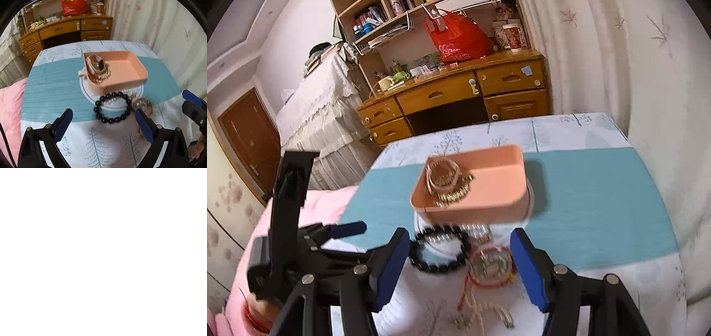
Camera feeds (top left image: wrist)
**How far into the scene is the table at <98, 146>, counting from the camera? Answer in a sentence.**
I'd say 5.7 inches.

**Report the depth value at the white round plate at <85, 89>. Tell me briefly.**
8.6 inches from the camera.

**Pixel <98, 109> vs pixel <148, 86>: is the first one nearer the camera?**
Yes.

**Would the pink tray at <120, 72> be more than 20 inches from the camera in this shot?**
No.

